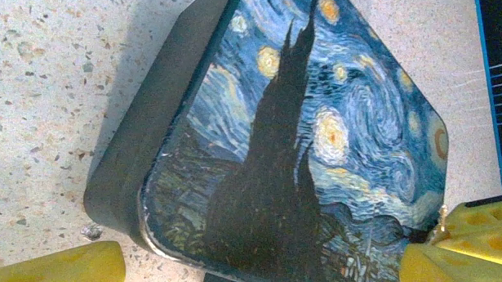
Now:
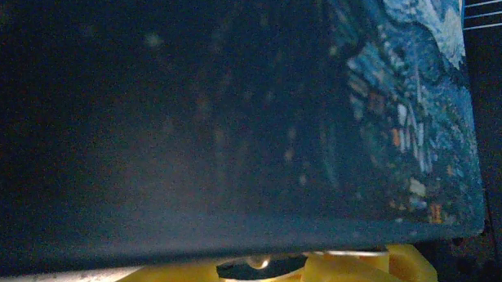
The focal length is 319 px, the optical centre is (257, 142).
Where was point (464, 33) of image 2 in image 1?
[497, 128]
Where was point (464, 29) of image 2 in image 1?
[497, 125]
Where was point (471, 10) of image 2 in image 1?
[500, 109]
